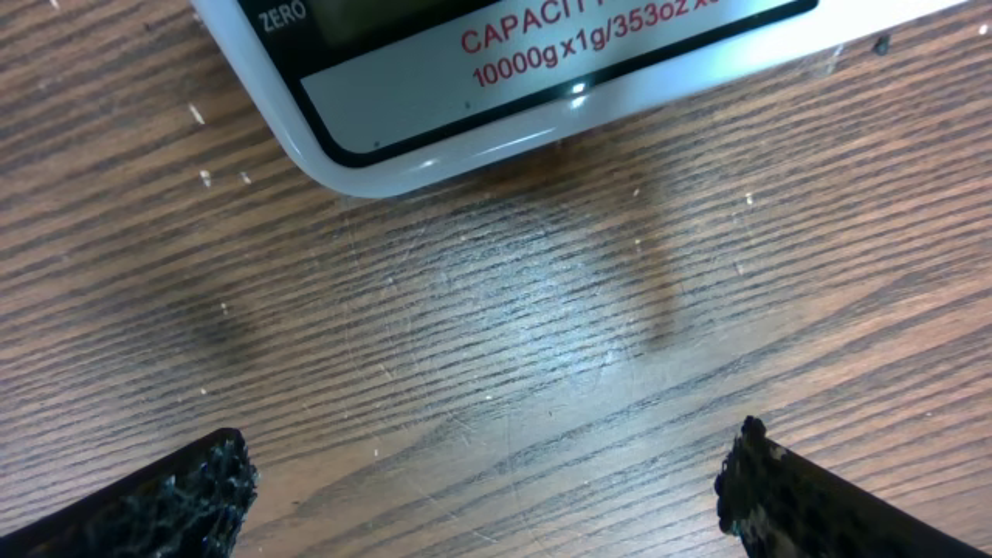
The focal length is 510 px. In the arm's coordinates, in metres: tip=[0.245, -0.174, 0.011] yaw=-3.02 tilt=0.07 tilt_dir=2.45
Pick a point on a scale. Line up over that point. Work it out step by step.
Scale: at (411, 90)
Going straight down, the gripper lands at: (489, 381)
Offset right in the picture ≈ -0.011 m
Offset up in the picture ≈ 0.065 m
Picture right, in the arm's axes = (cos(yaw), sin(yaw)) = (cos(-3.02), sin(-3.02)) = (-0.993, -0.121)
Picture up, in the arm's axes = (-sin(yaw), cos(yaw)) = (0.121, -0.993)
Move = offset right · picture right + offset up · picture up = -0.011 · (-0.993, -0.121) + 0.065 · (0.121, -0.993) = (0.019, -0.063) m
New position = tip + move = (0.245, -0.174) + (0.019, -0.063) = (0.264, -0.237) m
Length of the move = √(0.019² + (-0.063)²) = 0.066 m
Already lined up (within 0.02 m)? 0.066 ≥ 0.02, so no
